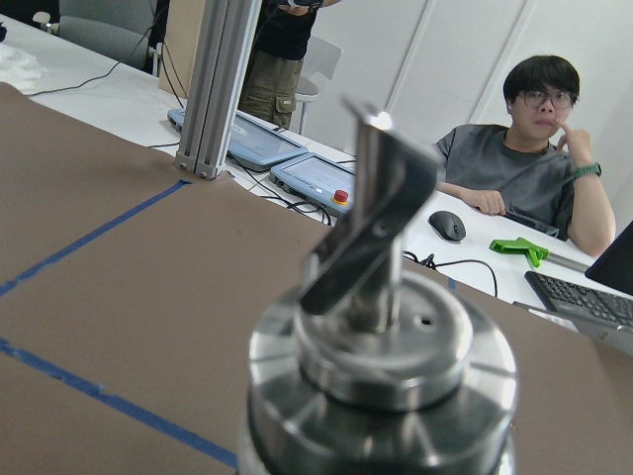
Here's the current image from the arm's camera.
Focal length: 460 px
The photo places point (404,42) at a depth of 228.1 cm.
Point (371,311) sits 15.0 cm from the camera.
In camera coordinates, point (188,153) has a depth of 65.3 cm.
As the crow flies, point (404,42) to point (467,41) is 30.3 cm.
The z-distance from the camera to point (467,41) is 221.2 cm.
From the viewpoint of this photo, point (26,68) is 108.2 cm away.
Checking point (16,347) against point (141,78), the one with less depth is point (16,347).
